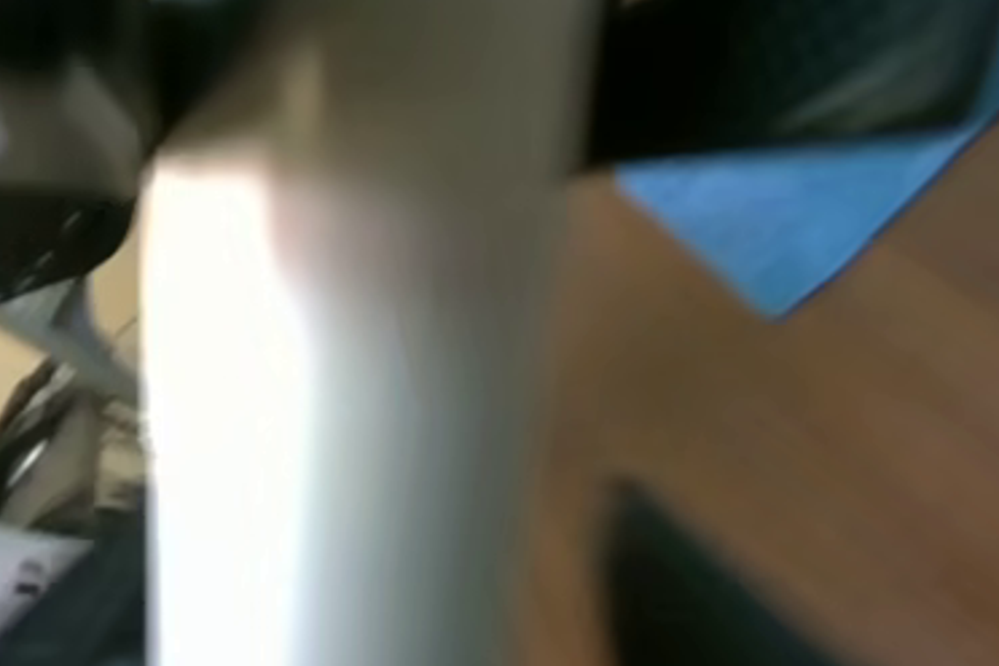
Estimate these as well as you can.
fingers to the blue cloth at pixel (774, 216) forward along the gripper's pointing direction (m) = 0.35
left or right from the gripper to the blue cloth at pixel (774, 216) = right
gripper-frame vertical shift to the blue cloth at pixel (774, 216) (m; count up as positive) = -0.15
